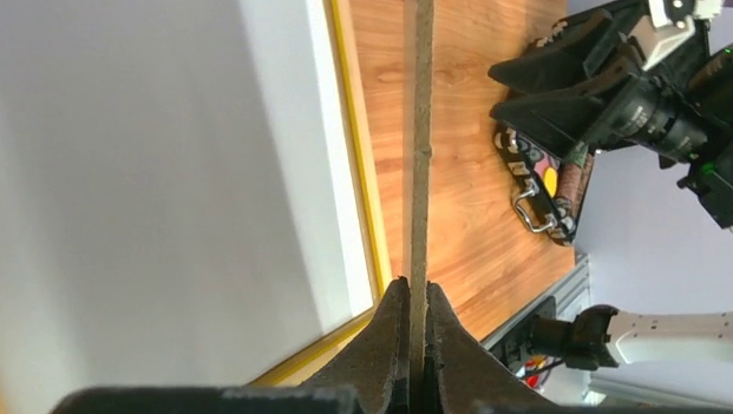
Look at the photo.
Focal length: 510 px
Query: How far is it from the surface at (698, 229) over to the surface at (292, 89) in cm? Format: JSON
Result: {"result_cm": 83.2}
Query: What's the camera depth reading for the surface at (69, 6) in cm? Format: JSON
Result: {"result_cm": 32.5}
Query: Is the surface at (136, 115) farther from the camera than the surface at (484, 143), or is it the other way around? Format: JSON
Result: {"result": "surface at (484, 143)"}
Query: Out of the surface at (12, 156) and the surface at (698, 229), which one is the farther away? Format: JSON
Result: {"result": "surface at (698, 229)"}
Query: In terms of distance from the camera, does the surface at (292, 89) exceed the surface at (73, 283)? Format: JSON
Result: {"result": true}
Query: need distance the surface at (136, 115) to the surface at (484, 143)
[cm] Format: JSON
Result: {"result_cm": 46.5}
